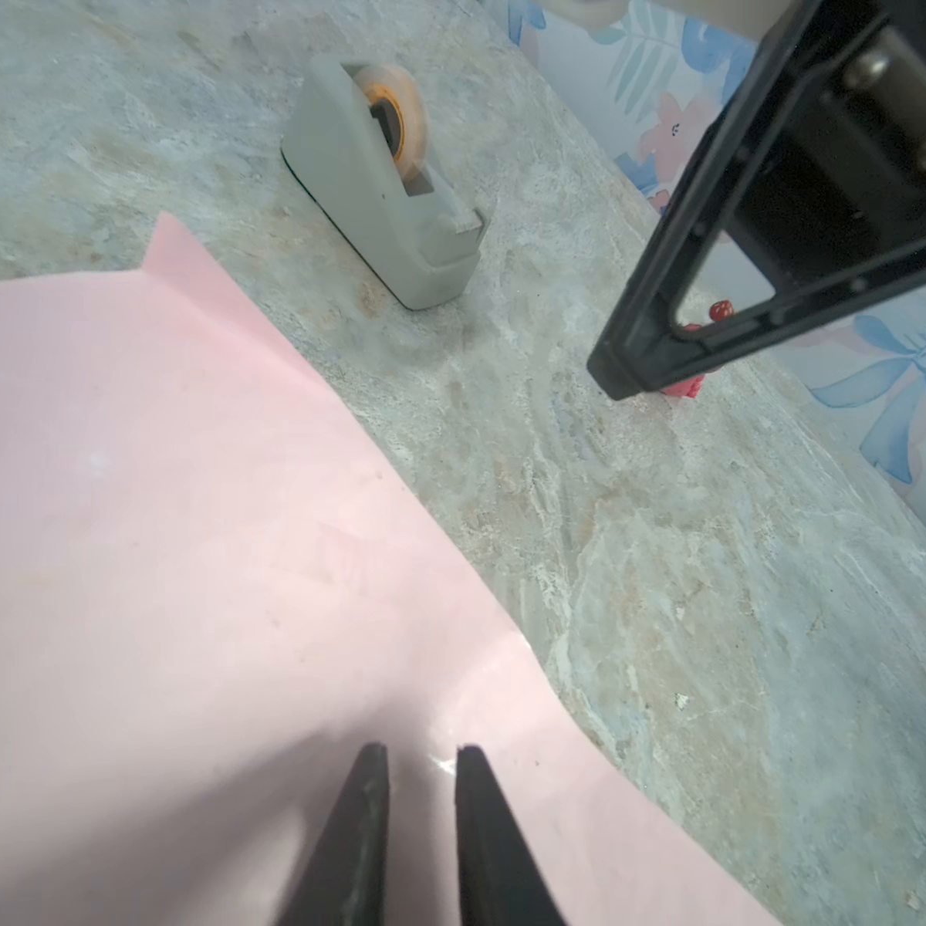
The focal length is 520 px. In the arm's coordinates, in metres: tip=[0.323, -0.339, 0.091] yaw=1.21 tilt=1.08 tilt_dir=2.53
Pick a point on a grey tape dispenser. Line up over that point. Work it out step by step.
Grey tape dispenser: pixel (376, 175)
Spot straight below the gripper: (313, 784)
Gap right in the image ≈ -0.007 m (as if seen from straight overhead; perspective puts the point's pixel right of the landing spot)
Gap up in the image ≈ 0.240 m
Image right, in the arm's axes = (cos(yaw), sin(yaw)) = (cos(1.21), sin(1.21)) = (0.353, 0.936)
Image up, in the arm's axes = (-sin(yaw), cos(yaw)) = (-0.936, 0.353)
Move = gap right × image right + gap up × image up = -0.007 × (0.353, 0.936) + 0.240 × (-0.936, 0.353) = (-0.227, 0.078) m
Target = tip + move = (0.323, -0.339) + (-0.227, 0.078) = (0.096, -0.261) m
Distance to move = √((-0.227)² + 0.078²) = 0.240 m
Lined up before the move (within 0.02 m)? 0.240 ≥ 0.02, so no
